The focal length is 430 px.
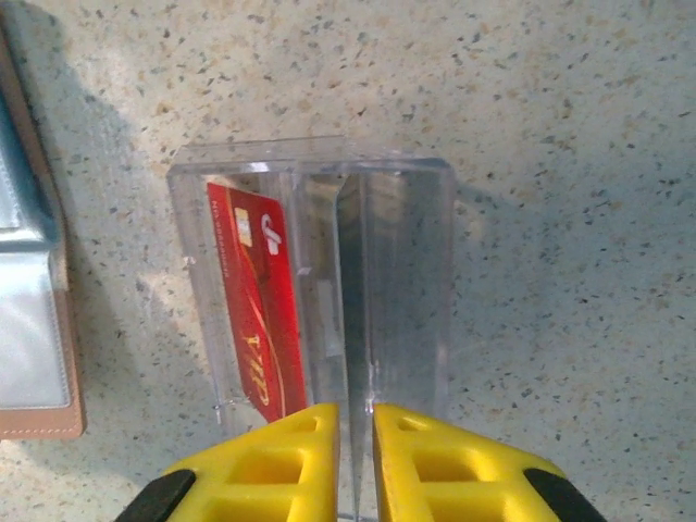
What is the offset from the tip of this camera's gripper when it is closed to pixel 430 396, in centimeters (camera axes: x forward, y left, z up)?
(8.5, -3.2, -2.0)

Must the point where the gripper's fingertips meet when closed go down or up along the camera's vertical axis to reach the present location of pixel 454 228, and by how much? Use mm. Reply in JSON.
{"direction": "up", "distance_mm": 48}

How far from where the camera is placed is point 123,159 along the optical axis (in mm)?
149

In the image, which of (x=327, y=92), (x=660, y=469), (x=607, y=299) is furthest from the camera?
(x=660, y=469)

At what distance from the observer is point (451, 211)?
0.150 metres

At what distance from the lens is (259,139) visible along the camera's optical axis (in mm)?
144

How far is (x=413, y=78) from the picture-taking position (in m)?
0.136

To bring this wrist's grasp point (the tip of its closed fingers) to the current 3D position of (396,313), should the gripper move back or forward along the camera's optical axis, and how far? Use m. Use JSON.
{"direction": "forward", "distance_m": 0.071}

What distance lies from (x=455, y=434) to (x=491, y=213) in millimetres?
95

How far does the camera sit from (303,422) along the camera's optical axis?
0.081 m

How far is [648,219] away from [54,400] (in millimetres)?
228

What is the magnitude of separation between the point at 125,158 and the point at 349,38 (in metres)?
0.087

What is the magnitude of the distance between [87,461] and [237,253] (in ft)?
0.484

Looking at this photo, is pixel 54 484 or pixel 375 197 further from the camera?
pixel 54 484

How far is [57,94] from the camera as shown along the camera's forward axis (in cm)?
14.2

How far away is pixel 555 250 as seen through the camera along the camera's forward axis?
0.503 feet

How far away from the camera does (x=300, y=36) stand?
5.23 inches

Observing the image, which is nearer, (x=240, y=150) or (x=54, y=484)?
(x=240, y=150)

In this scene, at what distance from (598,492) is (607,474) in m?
0.011

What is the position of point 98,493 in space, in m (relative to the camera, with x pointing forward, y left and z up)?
(0.207, 0.123, -0.112)

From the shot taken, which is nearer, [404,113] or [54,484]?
[404,113]

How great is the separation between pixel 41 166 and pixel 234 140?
7.0cm

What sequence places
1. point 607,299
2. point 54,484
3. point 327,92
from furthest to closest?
point 54,484
point 607,299
point 327,92

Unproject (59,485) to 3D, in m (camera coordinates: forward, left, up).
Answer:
(0.206, 0.142, -0.108)

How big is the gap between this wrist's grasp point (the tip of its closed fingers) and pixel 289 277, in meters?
0.039

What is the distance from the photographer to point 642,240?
0.494 feet

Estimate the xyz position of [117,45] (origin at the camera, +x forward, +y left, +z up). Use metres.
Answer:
(0.136, 0.075, 0.071)
